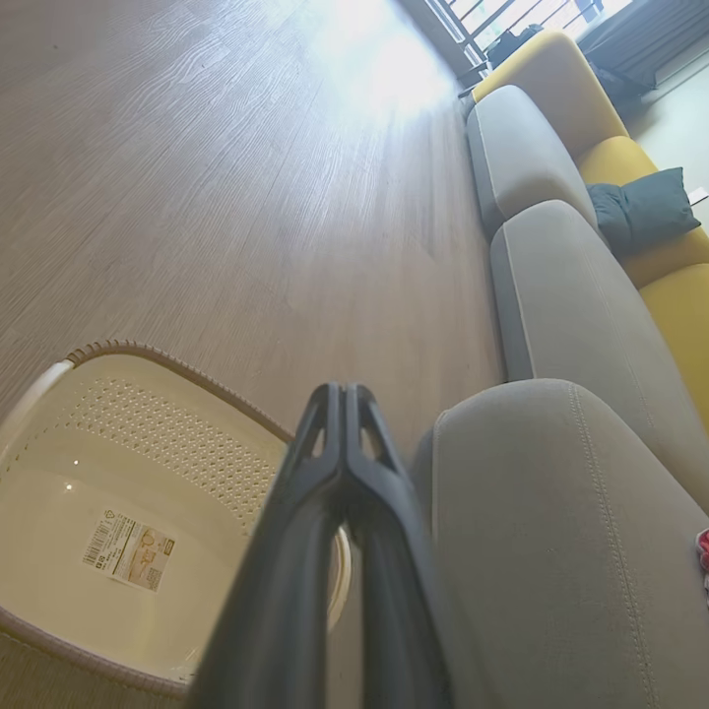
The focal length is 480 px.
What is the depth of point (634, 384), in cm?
104.4
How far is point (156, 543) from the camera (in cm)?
47.9
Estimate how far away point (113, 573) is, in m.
0.44
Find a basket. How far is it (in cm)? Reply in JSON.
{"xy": [110, 503], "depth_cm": 46.6}
